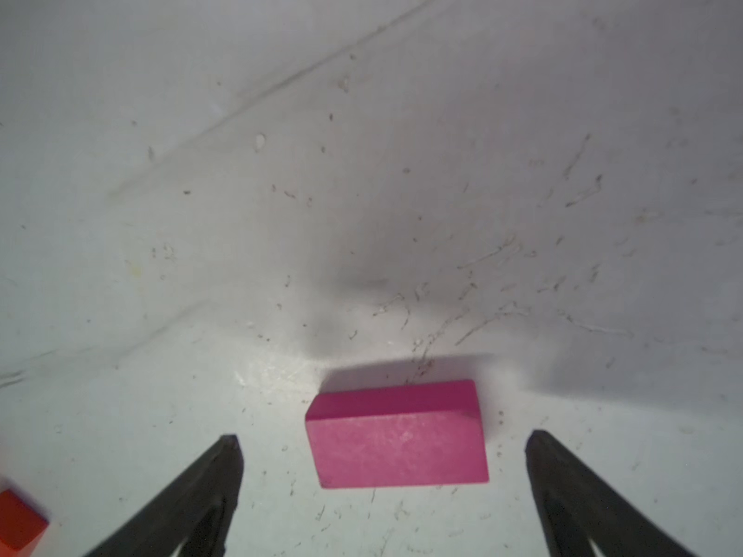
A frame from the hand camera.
Q: I'd like the real length of the magenta block at (397, 436), please. Give it in cm. A rough figure will do.
A: About 6 centimetres.
Q: How far back from the lens is the magenta block at (397, 436)? Give it in cm. A rough figure will do.
A: About 11 centimetres.
